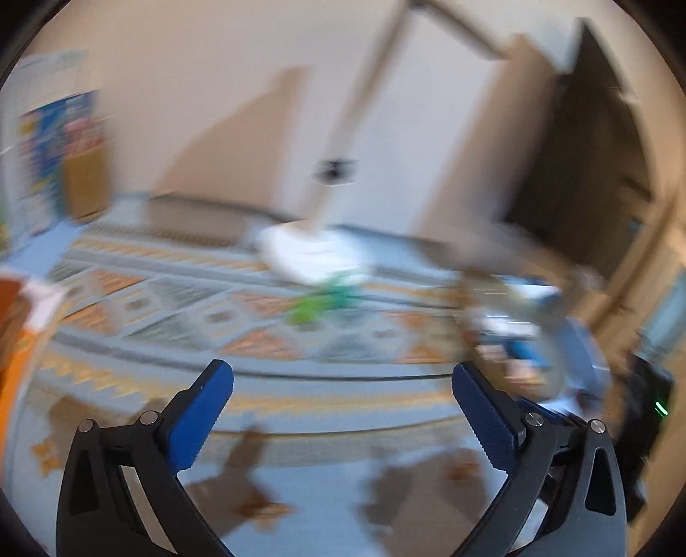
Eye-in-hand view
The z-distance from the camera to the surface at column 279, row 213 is 44 cm.
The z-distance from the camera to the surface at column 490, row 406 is 7 cm.
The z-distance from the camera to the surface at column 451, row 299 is 45 cm.
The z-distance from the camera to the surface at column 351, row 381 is 26 cm.
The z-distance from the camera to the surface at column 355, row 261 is 40 cm.
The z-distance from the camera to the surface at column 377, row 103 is 34 cm.
